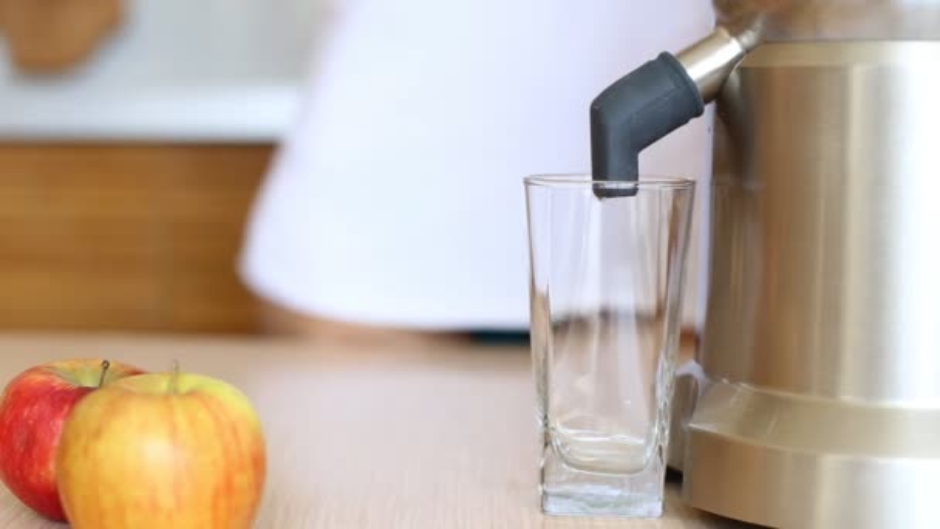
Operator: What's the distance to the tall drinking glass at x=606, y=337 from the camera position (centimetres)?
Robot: Estimated at 88.6 cm.
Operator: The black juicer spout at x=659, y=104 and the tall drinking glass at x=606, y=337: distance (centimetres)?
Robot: About 10.4 cm, straight-line.
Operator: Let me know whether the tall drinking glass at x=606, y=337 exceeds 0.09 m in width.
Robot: no
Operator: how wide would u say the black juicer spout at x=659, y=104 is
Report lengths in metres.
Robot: 0.031 m or so.
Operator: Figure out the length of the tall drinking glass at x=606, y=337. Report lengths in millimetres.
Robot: 143 mm or so.
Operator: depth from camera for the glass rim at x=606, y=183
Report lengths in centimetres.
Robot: 86.2 cm, roughly.
